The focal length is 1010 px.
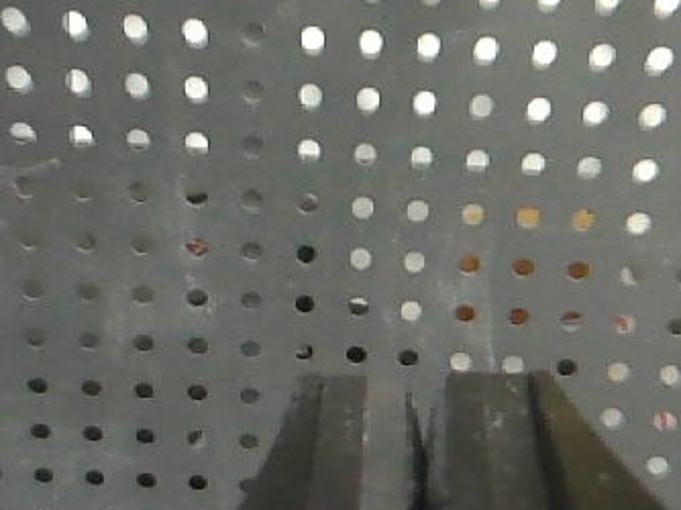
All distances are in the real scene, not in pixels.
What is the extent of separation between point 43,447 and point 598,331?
0.575 ft

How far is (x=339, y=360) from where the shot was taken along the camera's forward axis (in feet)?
1.013

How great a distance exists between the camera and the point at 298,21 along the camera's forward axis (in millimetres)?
269

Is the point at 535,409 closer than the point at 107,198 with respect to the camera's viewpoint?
Yes

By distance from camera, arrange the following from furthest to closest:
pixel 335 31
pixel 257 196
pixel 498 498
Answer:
pixel 257 196 > pixel 335 31 > pixel 498 498

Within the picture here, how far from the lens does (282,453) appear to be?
0.323 feet

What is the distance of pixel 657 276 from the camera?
288 millimetres

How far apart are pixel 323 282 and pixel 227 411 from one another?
53mm

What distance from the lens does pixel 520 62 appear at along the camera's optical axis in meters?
0.268

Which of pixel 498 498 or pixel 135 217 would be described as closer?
pixel 498 498

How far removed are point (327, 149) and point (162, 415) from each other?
0.101 meters

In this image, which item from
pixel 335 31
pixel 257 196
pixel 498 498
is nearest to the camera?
pixel 498 498

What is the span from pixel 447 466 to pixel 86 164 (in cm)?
21.8

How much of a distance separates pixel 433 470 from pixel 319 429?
0.012 m

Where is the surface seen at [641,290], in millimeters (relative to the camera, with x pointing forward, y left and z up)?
(290, -87, -11)

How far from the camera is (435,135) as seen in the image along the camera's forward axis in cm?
27.8

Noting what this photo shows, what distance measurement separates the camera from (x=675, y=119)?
0.885ft

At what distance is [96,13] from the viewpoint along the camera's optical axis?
27.3 centimetres

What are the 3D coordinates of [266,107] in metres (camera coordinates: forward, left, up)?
(0.279, 0.021, 0.041)

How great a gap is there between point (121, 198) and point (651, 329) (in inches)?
6.25

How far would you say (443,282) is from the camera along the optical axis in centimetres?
29.6

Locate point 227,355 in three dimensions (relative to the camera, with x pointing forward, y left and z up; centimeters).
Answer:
(31.2, 3.4, -3.0)

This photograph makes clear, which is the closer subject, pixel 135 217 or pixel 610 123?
pixel 610 123
